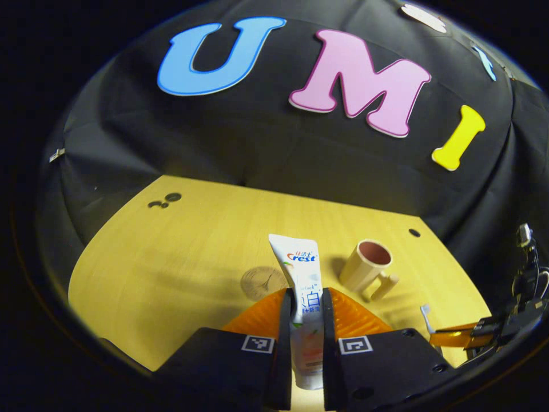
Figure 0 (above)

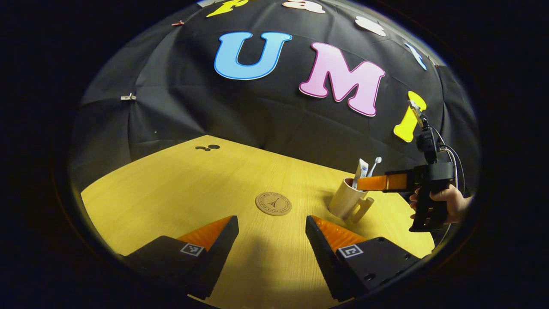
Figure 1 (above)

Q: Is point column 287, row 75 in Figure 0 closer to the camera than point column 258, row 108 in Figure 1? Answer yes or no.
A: yes
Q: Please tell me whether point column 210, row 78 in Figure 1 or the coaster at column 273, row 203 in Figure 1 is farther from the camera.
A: point column 210, row 78 in Figure 1
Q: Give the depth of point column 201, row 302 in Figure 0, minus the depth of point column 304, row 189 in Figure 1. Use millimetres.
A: -161 millimetres
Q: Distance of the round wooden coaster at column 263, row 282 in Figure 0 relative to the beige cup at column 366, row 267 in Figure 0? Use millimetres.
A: 195 millimetres
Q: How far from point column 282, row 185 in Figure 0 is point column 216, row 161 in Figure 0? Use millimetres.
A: 231 millimetres
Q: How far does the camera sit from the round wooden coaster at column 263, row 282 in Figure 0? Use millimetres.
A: 324 millimetres
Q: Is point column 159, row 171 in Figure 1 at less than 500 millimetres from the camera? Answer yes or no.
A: yes
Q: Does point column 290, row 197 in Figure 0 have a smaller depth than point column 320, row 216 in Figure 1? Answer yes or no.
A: no
